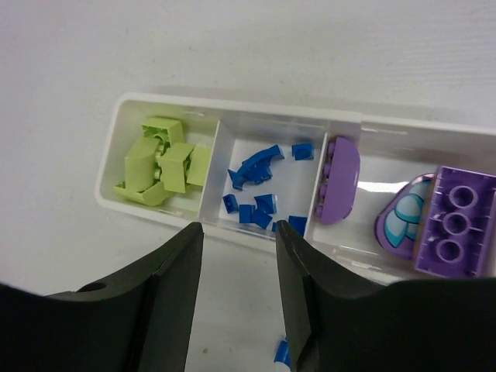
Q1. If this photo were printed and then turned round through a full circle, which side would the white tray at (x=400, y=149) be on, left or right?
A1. Right

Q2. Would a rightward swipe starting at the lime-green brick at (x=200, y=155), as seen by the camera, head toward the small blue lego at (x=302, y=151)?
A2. Yes

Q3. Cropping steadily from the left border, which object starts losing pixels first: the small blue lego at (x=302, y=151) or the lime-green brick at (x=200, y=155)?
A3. The lime-green brick

